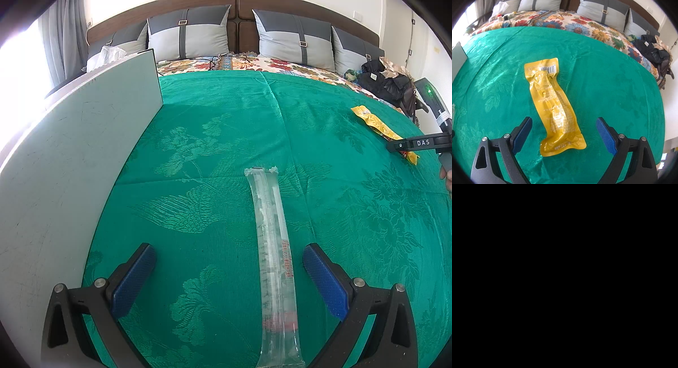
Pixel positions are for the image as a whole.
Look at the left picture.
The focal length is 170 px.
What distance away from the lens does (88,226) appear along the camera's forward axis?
0.355ft

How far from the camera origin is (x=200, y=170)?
6.10 inches

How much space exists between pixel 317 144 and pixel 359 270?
5.68 inches

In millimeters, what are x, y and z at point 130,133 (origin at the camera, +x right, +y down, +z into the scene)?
(-111, -69, 165)

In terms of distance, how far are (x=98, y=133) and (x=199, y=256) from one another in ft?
0.44

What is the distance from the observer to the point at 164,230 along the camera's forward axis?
0.395ft

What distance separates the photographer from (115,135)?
139 millimetres

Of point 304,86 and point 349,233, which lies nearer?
point 349,233

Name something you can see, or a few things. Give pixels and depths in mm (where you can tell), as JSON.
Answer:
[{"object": "green patterned cloth", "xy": [215, 136], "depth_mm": 185}, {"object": "long clear packet", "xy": [273, 260]}]

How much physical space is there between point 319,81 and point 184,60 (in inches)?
32.97

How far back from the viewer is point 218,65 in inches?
26.11

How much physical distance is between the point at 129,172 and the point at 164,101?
16.9 centimetres

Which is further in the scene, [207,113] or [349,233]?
[207,113]

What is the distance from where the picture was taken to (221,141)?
0.18 metres

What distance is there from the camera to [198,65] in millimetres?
678

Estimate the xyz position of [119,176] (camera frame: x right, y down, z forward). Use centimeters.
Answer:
(-11.1, -1.8, 15.2)

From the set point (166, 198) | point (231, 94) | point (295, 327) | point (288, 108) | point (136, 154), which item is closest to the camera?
point (295, 327)

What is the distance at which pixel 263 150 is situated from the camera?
0.17m
